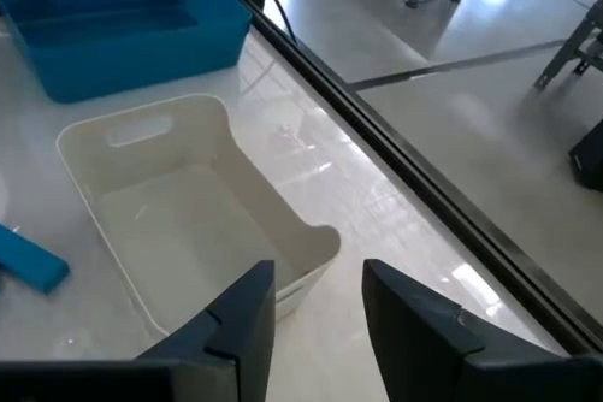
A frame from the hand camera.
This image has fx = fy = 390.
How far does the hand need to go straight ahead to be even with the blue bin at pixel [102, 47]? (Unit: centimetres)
Roughly 31.8 centimetres
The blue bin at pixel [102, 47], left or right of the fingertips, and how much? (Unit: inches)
7.7 inches left
